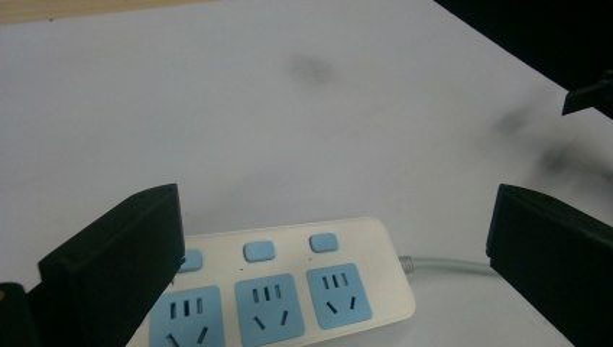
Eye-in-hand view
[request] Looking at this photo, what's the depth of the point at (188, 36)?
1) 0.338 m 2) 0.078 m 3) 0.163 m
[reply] 1)
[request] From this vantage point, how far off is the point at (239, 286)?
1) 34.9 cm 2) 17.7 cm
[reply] 2)
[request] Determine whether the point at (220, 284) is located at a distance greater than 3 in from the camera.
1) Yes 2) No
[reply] 1)
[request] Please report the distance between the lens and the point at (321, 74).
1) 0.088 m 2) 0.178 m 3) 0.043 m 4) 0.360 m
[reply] 4)
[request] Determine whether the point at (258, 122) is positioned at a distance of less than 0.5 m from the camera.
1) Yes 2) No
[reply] 1)
